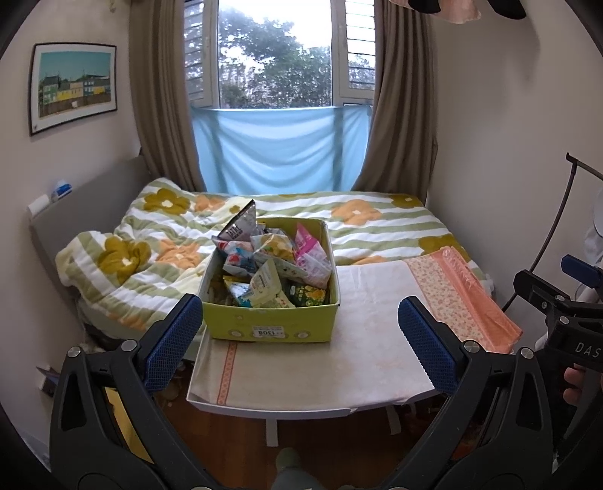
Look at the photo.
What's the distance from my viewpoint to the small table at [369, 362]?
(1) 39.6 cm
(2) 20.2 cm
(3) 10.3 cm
1
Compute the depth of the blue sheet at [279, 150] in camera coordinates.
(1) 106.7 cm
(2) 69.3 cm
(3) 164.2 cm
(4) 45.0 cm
3
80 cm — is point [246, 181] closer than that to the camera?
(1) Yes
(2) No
2
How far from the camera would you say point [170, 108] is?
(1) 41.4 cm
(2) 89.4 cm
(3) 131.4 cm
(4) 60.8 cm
3
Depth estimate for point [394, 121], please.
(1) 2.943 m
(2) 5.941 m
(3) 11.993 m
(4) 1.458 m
4
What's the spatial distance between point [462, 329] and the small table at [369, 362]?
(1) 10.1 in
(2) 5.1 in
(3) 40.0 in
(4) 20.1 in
1
